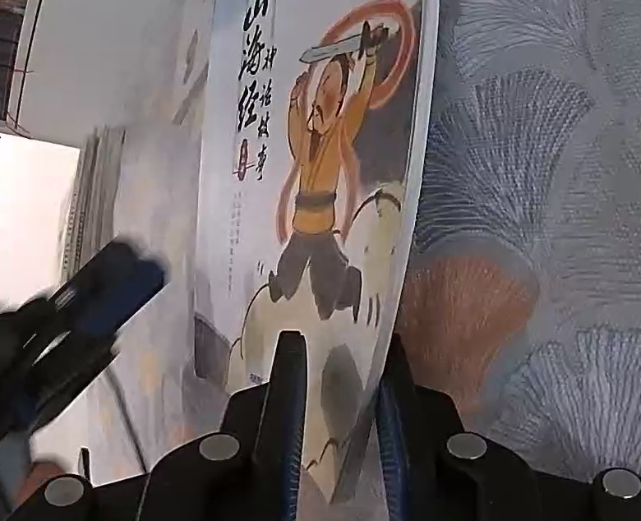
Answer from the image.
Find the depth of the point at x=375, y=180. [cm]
13.6 cm
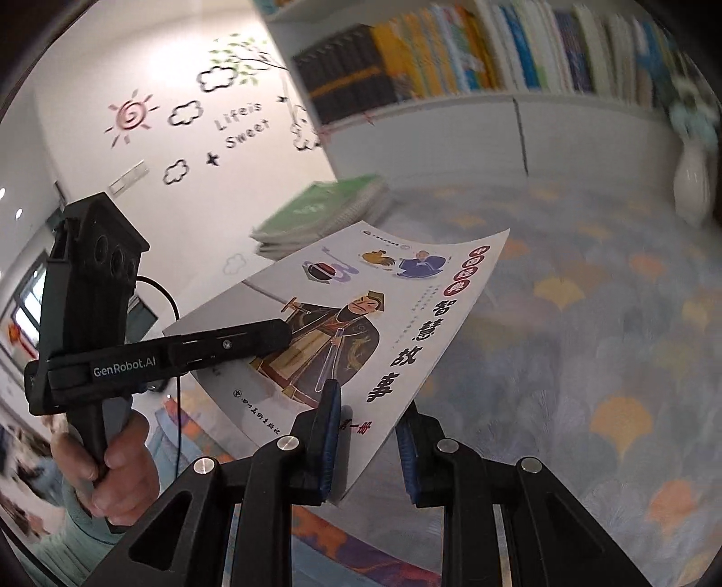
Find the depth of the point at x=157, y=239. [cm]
114.0 cm
